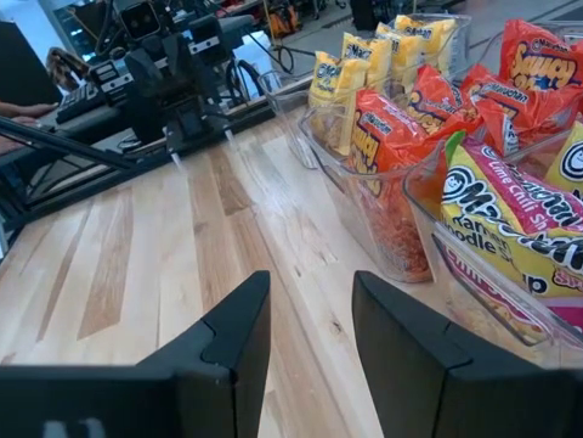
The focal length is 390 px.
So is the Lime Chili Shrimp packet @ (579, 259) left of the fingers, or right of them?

right

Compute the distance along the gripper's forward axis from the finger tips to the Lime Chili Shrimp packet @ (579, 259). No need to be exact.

around 3 cm

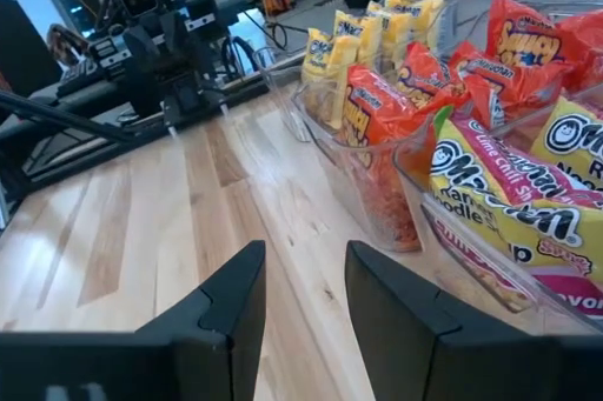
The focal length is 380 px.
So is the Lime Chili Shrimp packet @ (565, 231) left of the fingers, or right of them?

right

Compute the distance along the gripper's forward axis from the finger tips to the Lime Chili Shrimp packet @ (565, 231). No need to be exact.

around 3 cm

